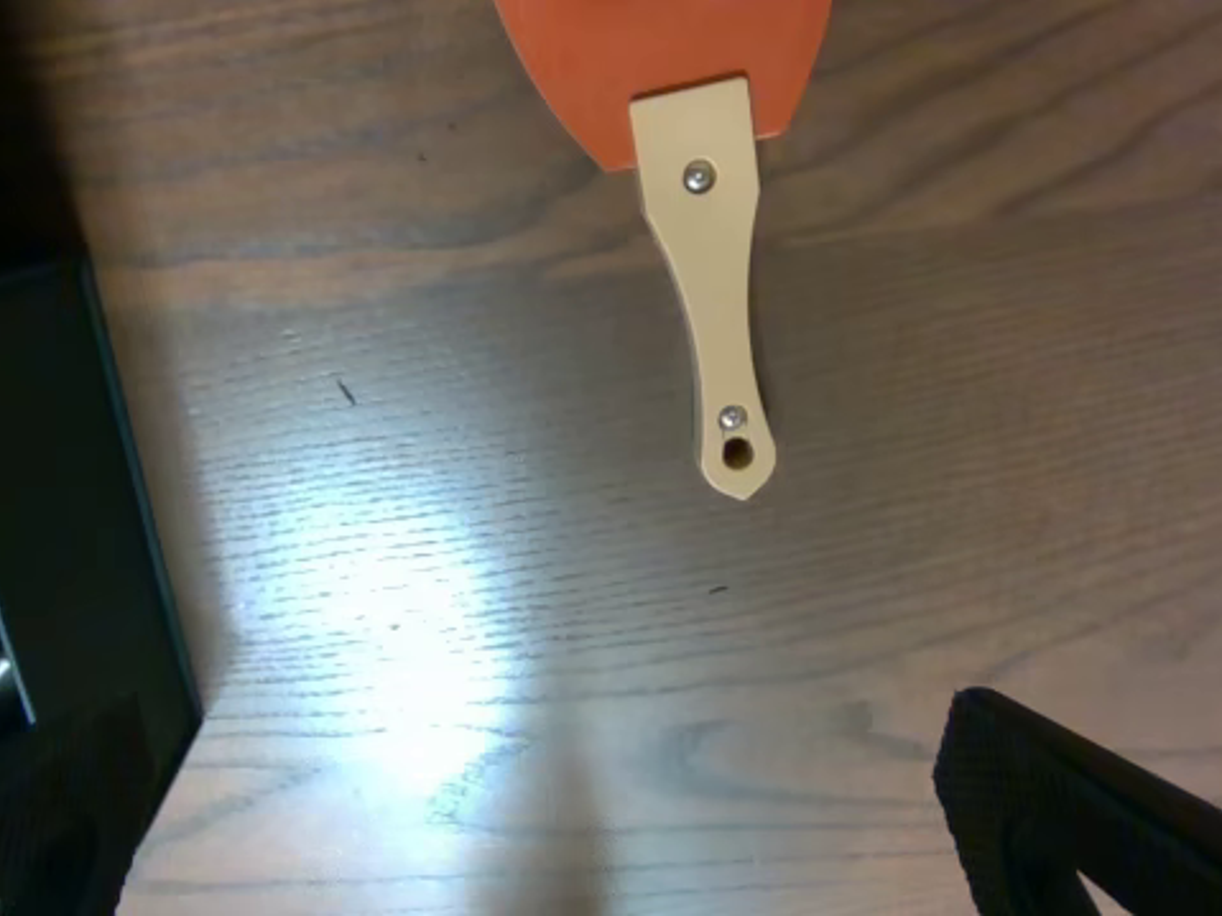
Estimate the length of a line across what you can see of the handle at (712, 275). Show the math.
Real span ≈ 12.6 cm
Endpoints: (688, 90), (742, 498)
Span in pixels = √((742 - 688)² + (498 - 90)²) = 412 px
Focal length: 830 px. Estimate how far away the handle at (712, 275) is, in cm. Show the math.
Depth = focal length · real span / span in pixels = 830 · 12.6 / 412 = 25.4 cm
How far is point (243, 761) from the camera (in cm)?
32.8
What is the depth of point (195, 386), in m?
0.274
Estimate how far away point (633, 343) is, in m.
0.272
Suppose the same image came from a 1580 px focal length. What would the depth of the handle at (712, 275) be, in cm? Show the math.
Depth = focal length · real span / span in pixels = 1580 · 12.6 / 412 = 48.3 cm
